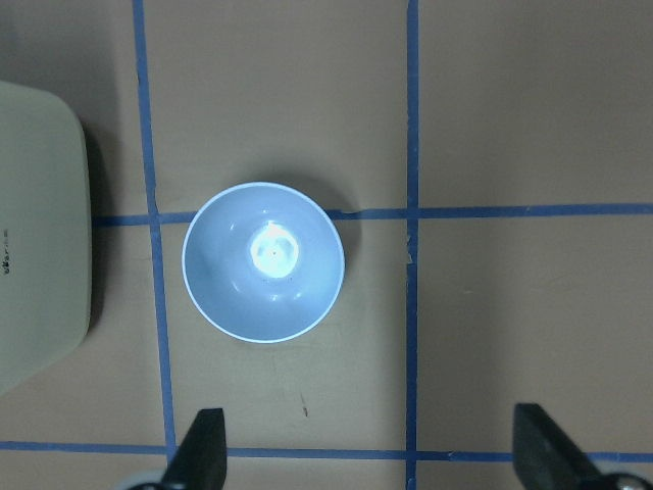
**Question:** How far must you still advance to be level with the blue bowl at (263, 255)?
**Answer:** 11.1 in

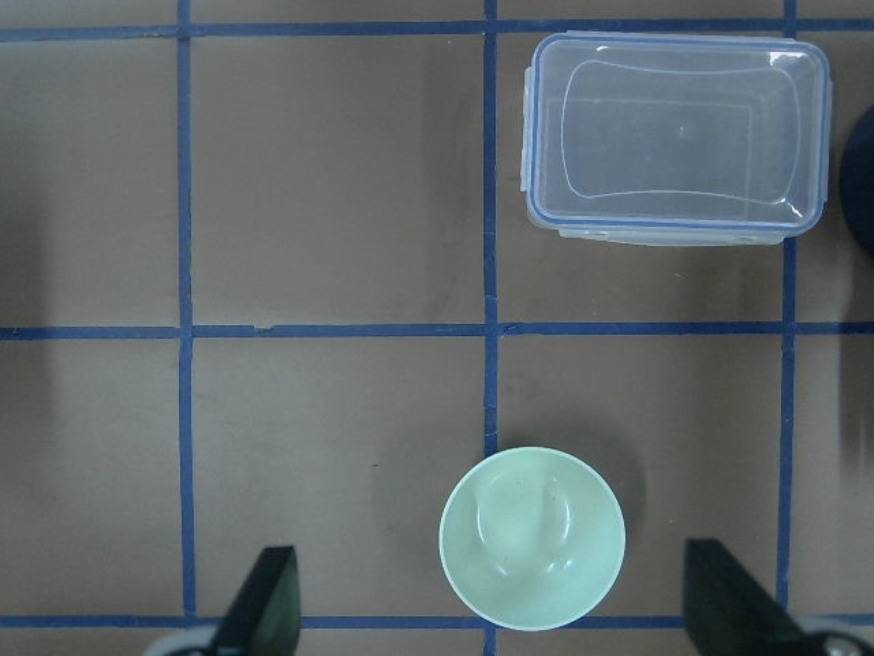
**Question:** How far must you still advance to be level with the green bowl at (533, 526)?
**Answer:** 13.0 in

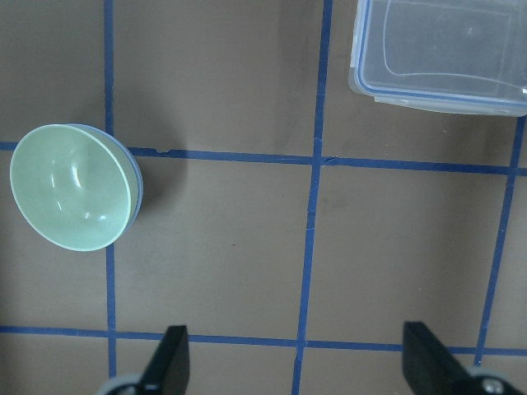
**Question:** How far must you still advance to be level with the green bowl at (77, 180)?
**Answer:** 11.7 in

